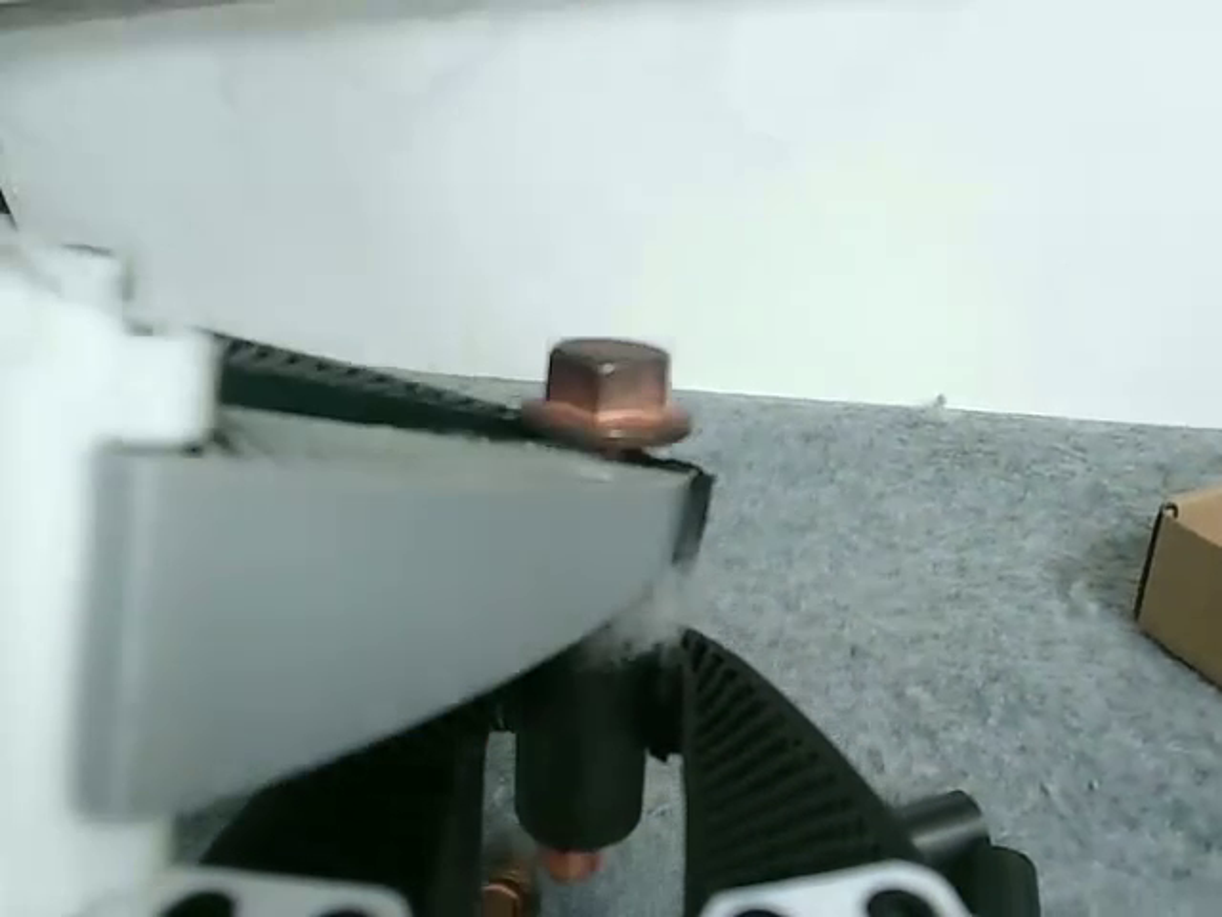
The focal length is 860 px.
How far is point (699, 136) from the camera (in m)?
0.44
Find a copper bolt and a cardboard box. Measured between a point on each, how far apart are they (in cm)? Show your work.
Copper bolt: pixel (608, 386), depth ≈ 10.6 cm
Cardboard box: pixel (1180, 577), depth ≈ 27.9 cm
Offset across the image ≈ 18.6 cm
Depth offset = 27.9 − 10.6 = 17.3 cm
Total distance = √(offset across the image² + depth offset²) = √(18.6² + 17.3²) = 25.4 cm
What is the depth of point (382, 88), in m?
0.49
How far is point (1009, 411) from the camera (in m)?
0.44
